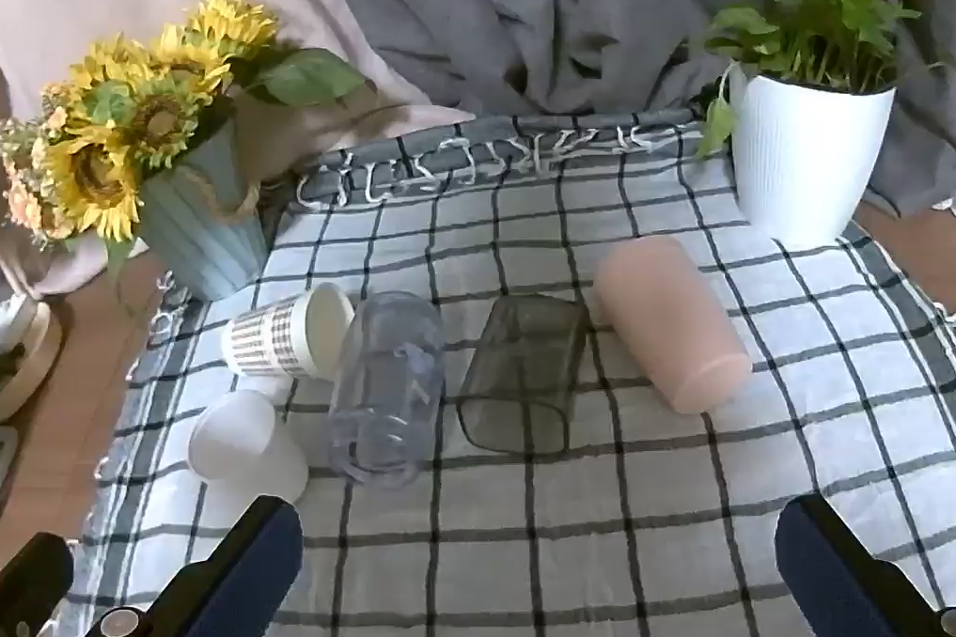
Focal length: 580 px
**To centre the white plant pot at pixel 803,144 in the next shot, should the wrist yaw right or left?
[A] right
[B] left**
A

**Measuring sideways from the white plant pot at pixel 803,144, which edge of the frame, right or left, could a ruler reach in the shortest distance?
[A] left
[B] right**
B

